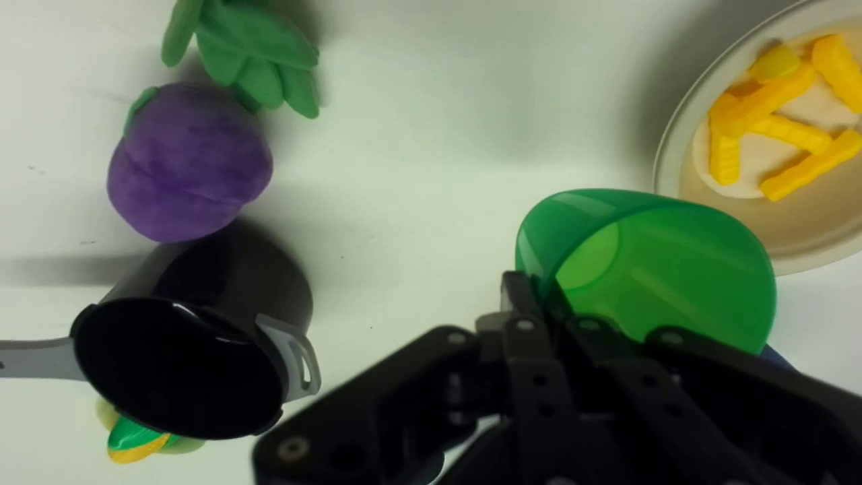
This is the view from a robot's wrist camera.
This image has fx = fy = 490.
**Question:** In this image, is the purple plush toy at 190,170 narrower than 0.11 m?
[1] Yes
[2] No
**Answer:** [1]

**Question:** The purple plush toy at 190,170 — depth?
[1] 0.228 m
[2] 0.113 m
**Answer:** [1]

**Question:** How far is the green cup at 656,263 from where the picture was taken?
[1] 0.432 m
[2] 0.200 m
[3] 0.136 m
[4] 0.294 m
**Answer:** [2]

